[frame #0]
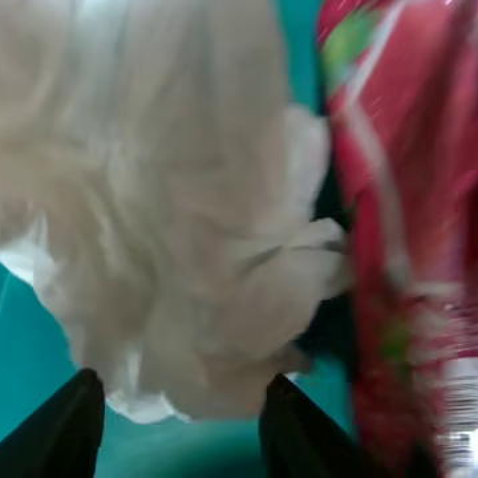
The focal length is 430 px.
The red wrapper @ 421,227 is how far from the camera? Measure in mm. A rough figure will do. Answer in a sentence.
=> I'd estimate 71 millimeters.
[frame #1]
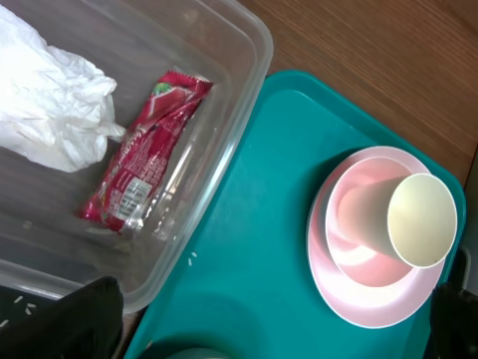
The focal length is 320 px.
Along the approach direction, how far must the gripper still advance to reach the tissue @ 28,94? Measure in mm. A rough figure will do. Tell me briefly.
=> 131 millimeters.
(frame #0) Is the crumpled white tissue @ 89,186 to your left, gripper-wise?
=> Yep
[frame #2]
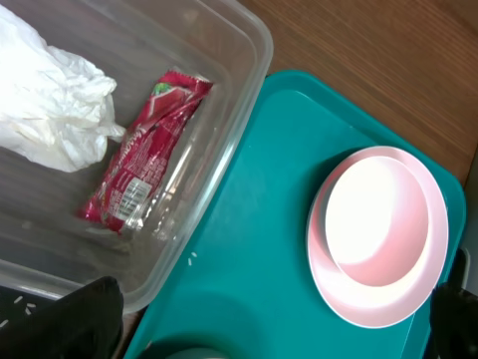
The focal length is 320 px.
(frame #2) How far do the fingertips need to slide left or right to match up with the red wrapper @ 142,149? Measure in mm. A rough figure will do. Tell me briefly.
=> Estimate: 102 millimeters left.
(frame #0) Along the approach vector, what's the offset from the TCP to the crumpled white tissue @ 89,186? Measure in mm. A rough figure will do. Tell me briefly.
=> 22 millimeters or so.
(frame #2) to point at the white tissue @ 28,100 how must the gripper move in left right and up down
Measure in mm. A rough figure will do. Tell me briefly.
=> Roughly 158 millimeters left and 29 millimeters up.
